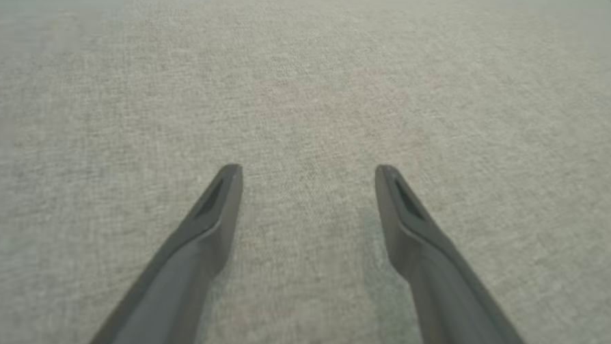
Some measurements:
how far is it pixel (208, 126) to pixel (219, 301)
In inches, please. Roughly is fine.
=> 3 in
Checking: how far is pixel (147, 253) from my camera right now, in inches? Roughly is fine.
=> 4 in
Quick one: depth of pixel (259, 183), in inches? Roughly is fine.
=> 5 in
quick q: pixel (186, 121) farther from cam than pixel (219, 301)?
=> yep
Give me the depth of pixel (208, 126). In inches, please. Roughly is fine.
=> 5 in
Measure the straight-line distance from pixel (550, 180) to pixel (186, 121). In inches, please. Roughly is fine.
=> 6 in
